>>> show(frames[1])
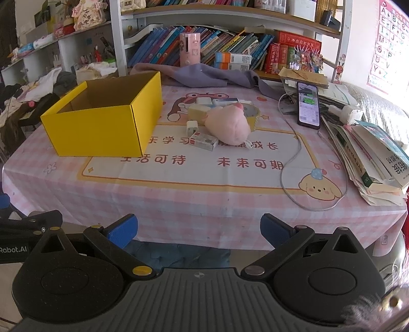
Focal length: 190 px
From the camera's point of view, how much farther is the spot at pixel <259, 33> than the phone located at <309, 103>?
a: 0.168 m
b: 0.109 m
a
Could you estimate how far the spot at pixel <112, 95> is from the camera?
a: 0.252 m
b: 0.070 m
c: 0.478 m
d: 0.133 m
c
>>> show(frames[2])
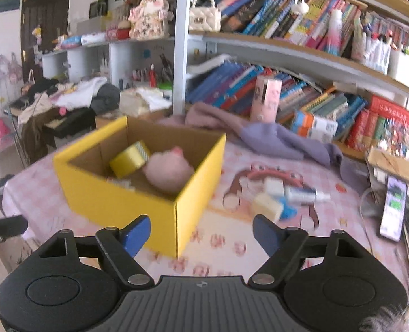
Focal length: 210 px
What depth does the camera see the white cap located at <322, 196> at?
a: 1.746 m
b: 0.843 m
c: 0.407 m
c
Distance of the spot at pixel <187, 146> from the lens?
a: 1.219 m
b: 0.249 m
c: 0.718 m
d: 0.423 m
d
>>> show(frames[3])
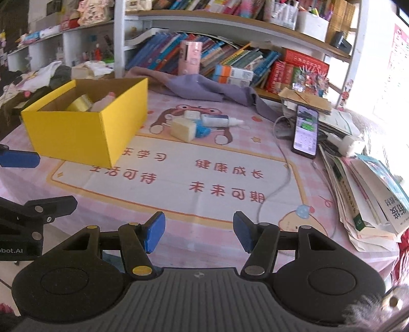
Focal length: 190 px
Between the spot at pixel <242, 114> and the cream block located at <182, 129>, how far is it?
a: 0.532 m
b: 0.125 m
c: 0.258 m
c
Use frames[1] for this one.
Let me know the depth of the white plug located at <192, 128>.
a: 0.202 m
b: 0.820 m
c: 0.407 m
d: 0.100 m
c
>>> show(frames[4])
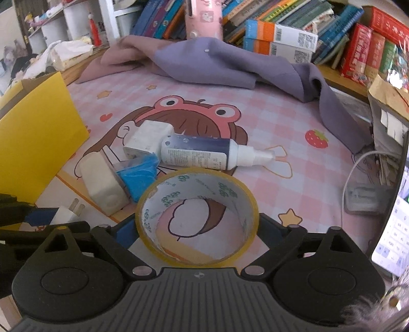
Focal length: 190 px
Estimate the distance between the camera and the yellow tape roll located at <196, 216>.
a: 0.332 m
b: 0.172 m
b
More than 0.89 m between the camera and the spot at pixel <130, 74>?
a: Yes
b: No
b
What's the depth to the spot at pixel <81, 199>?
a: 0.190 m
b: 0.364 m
a
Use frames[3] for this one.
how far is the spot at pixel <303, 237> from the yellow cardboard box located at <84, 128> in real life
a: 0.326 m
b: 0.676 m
a
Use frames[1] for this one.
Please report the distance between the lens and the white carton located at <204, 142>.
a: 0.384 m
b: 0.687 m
a
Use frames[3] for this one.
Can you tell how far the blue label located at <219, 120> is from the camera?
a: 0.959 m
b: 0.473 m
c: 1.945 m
b
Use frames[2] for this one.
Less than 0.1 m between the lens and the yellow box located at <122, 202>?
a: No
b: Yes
a
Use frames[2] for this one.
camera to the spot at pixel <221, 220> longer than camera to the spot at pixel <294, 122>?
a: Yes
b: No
b
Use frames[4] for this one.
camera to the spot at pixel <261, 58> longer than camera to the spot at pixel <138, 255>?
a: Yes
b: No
a
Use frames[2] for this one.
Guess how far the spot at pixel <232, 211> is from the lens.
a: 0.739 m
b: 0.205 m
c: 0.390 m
c
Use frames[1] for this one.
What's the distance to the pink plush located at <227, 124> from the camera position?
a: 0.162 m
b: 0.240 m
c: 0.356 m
c
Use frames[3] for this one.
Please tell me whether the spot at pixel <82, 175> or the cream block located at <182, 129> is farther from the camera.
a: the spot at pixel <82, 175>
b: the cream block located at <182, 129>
b
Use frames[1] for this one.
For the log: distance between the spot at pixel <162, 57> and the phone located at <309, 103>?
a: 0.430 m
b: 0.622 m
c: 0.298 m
b
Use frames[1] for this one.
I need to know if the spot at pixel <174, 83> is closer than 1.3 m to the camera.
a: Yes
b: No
a
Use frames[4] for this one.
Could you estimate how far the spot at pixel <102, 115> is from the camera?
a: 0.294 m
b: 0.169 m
a
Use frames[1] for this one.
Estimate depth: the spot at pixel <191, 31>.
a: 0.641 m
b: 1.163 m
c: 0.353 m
a
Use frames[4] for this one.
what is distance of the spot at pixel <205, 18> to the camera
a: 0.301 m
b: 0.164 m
a
